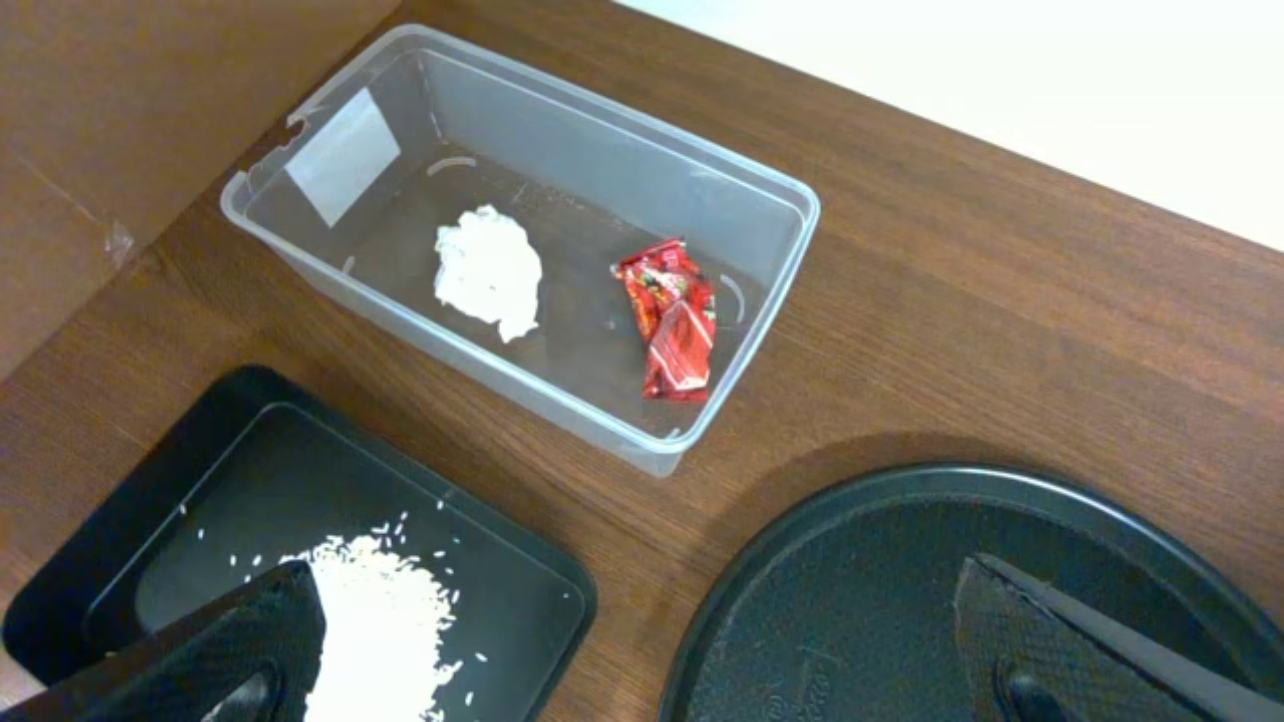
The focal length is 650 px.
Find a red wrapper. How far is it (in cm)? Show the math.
Position in the image: (667, 283)
Endpoints: (655, 247), (693, 401)
Apparent size = sqrt((693 - 655)^2 + (401 - 247)^2) = 159 px
True size: about 10.9 cm
Distance from the camera = focal length * true size / apparent size = 650 * 10.9 / 159 = 44.6 cm
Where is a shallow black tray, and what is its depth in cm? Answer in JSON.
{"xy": [265, 472], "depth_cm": 40.2}
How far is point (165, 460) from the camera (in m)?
0.378
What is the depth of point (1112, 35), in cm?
42.2
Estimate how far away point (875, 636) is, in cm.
36.3
